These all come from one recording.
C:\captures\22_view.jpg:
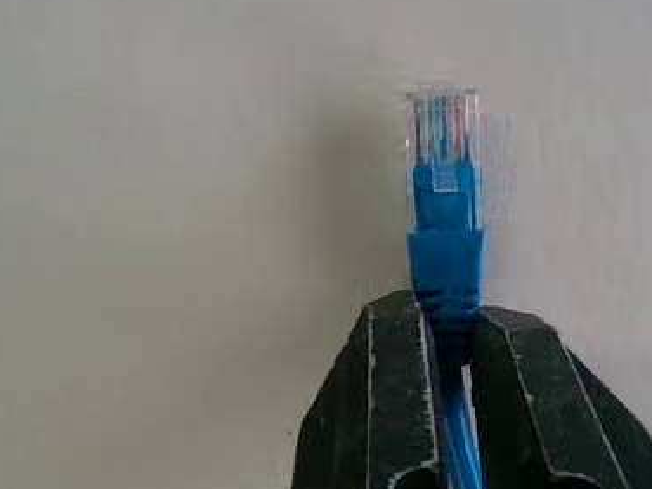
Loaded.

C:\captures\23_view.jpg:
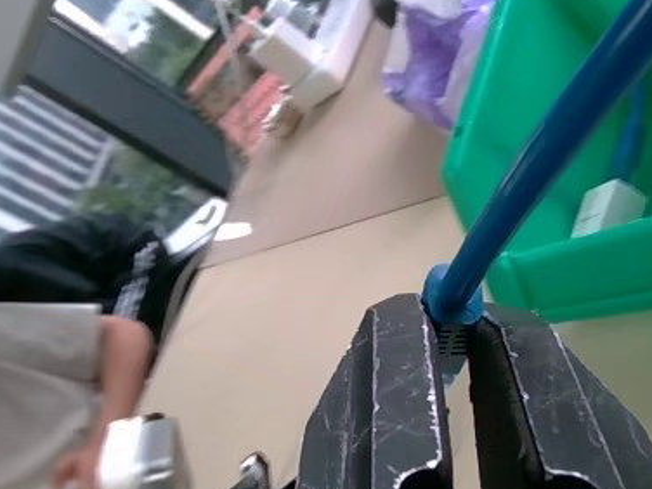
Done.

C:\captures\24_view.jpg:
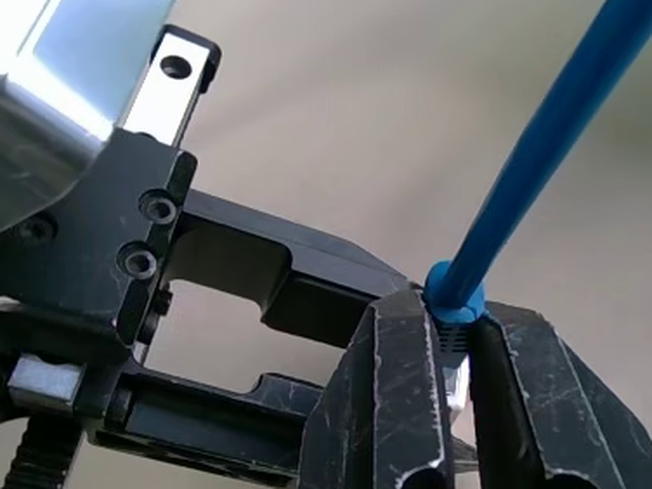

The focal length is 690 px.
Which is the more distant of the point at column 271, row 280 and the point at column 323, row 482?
the point at column 271, row 280
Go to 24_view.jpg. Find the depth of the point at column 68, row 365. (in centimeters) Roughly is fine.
11 centimetres
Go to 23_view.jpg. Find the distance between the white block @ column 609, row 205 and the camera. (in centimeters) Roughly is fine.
25 centimetres
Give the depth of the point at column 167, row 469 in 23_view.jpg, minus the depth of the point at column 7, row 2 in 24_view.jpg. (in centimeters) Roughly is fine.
19 centimetres
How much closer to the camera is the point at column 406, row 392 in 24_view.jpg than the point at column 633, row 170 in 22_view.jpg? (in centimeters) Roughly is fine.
3 centimetres
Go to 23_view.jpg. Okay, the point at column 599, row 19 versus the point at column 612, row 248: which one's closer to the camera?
the point at column 612, row 248
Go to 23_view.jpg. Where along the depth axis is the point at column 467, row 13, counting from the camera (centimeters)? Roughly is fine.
38 centimetres
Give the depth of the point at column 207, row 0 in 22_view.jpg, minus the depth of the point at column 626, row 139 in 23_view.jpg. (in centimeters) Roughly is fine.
-16 centimetres
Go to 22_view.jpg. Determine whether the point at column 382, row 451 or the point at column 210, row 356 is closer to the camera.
the point at column 382, row 451
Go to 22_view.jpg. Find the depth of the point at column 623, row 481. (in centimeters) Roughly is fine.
6 centimetres
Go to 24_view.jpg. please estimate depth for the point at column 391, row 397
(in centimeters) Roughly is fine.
8 centimetres
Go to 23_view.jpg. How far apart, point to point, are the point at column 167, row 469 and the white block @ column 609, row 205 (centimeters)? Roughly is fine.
20 centimetres
